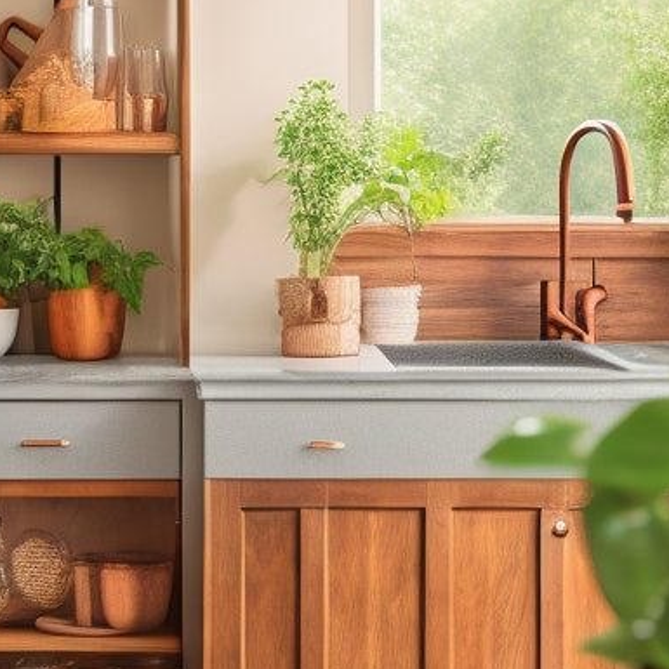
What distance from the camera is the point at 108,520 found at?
3.29 m

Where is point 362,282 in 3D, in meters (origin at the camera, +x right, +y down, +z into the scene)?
(0.06, -0.12, 3.80)

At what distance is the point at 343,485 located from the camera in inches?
126

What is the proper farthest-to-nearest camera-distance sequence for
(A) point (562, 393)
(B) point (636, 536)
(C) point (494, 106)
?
(C) point (494, 106) → (A) point (562, 393) → (B) point (636, 536)

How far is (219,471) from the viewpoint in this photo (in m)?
3.18

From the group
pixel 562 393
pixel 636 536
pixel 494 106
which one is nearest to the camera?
pixel 636 536

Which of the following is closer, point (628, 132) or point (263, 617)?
point (263, 617)

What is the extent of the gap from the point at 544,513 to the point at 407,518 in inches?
10.6

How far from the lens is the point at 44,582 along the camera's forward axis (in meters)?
3.30

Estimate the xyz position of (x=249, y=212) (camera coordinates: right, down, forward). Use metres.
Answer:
(-0.20, -0.28, 3.74)

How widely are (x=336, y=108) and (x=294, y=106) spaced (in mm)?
98

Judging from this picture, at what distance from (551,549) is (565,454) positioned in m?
2.75

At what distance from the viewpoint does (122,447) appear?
128 inches

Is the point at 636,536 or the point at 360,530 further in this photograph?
the point at 360,530

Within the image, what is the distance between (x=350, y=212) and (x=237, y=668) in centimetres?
102

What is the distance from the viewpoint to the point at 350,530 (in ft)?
10.5

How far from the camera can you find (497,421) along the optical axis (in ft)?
10.5

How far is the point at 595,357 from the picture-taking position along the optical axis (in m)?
3.53

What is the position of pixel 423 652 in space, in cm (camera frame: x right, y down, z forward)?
(17, 62, 325)

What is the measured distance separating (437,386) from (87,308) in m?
0.80

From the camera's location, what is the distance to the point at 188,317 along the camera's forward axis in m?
3.58

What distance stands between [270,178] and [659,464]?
3206 mm
